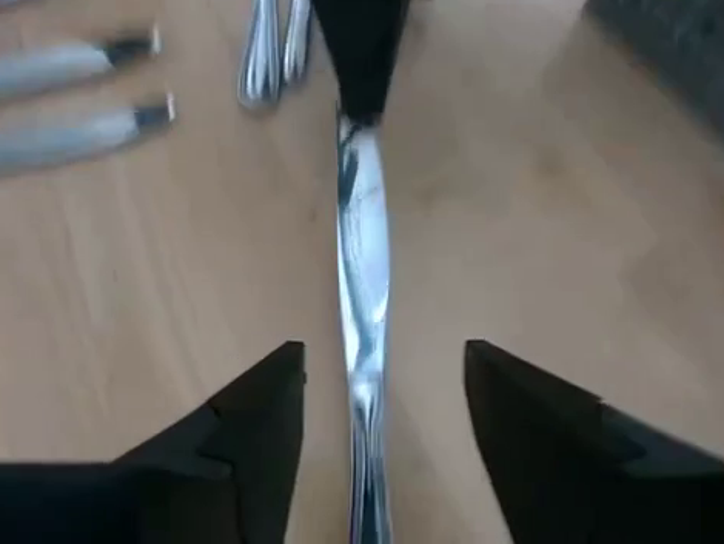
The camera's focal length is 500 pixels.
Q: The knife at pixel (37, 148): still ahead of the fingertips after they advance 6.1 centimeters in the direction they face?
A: yes
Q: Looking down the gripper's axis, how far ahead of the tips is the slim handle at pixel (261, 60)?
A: 16.8 centimeters
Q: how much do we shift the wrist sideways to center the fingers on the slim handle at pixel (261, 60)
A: left 4.9 centimeters
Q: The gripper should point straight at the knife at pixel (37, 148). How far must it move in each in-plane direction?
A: left 14.0 centimeters / up 3.0 centimeters
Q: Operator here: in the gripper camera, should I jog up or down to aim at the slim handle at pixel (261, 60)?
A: up
